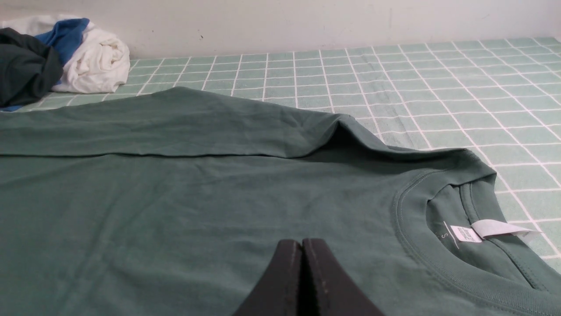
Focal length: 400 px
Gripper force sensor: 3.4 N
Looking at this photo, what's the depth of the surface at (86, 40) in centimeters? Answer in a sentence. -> Along the camera's viewing axis, the surface at (86, 40) is 66.7 centimetres out.
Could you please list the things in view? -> Green garment, white labels, pile of fabric, gridded surface, dark gripper
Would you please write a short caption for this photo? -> A dark green garment laid out on a gridded surface.
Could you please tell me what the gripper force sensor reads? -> 3.4 N
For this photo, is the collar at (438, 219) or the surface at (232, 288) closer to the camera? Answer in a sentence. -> In the depth comparison of the collar at (438, 219) and the surface at (232, 288), the closer one is the surface at (232, 288).
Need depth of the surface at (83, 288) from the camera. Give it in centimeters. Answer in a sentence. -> In this image, the depth of the surface at (83, 288) is roughly 29.6 centimetres.
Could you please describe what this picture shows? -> A dark green garment is spread out on a pale green surface with white grid lines, with a small pile of fabric at the top left and a dark gripper at the bottom edge.
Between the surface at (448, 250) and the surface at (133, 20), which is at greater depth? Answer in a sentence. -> Of the surface at (448, 250) and the surface at (133, 20), the more distant from the viewpoint is the surface at (133, 20).
